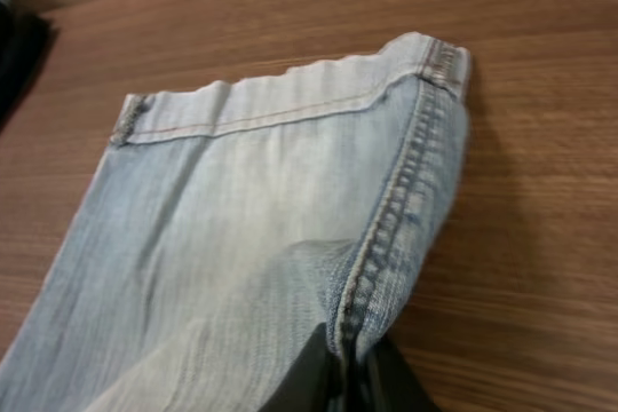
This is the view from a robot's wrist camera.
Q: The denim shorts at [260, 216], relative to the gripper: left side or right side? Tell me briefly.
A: I'm going with left.
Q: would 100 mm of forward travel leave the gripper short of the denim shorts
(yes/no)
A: No
